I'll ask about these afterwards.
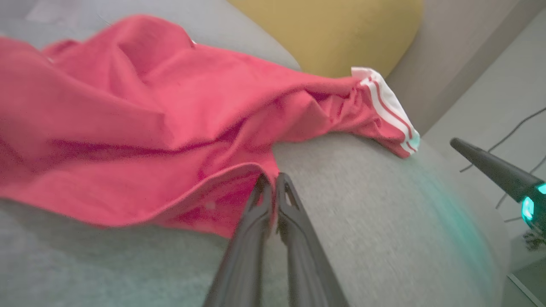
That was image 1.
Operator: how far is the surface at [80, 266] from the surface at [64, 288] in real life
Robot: I'd say 0.009 m.
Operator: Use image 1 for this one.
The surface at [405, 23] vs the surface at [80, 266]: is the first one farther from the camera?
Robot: Yes.
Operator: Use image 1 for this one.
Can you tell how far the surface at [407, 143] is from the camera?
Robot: 0.278 m from the camera.
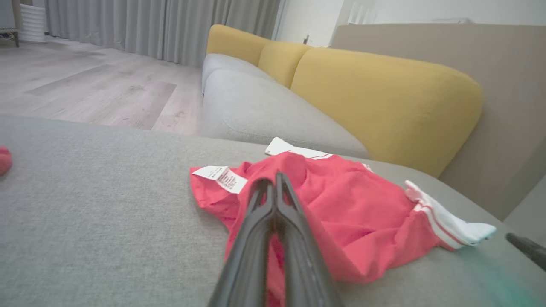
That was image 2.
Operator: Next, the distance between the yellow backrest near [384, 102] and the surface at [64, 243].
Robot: I get 0.906 m.
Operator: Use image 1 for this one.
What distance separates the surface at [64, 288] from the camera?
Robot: Looks like 0.075 m.
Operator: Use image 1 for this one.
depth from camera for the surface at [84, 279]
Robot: Around 0.079 m.
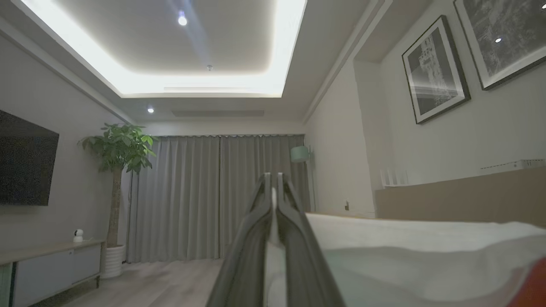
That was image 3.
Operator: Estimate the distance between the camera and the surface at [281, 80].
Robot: Somewhere near 2.758 m.
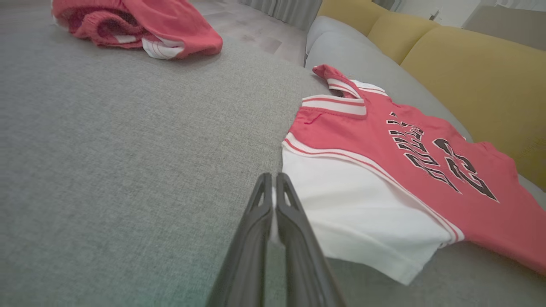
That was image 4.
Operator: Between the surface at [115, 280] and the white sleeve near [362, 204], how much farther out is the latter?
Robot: Around 0.054 m, I think.
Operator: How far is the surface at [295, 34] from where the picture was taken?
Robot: It's roughly 2.763 m from the lens.
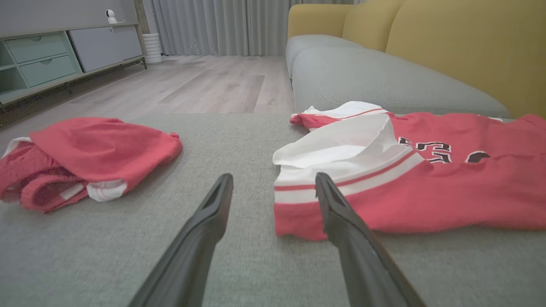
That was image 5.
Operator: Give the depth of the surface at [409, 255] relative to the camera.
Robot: I'd estimate 0.149 m.
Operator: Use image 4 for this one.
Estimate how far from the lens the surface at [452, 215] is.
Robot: The surface at [452, 215] sits about 0.177 m away.
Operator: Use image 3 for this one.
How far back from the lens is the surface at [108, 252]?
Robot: Somewhere near 2.360 m.
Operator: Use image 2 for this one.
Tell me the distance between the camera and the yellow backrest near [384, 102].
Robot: That's 0.784 m.
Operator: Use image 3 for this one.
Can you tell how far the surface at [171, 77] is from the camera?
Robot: Approximately 2.730 m.
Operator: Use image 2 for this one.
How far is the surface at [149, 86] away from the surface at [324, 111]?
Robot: 1.550 m or so.
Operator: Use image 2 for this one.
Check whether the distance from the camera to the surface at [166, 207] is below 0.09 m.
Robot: No.
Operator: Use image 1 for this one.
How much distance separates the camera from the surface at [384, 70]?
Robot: Its depth is about 0.736 m.
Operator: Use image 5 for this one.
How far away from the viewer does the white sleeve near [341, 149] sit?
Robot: 0.207 m.
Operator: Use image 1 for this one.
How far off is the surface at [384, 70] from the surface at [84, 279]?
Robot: Just about 0.893 m.
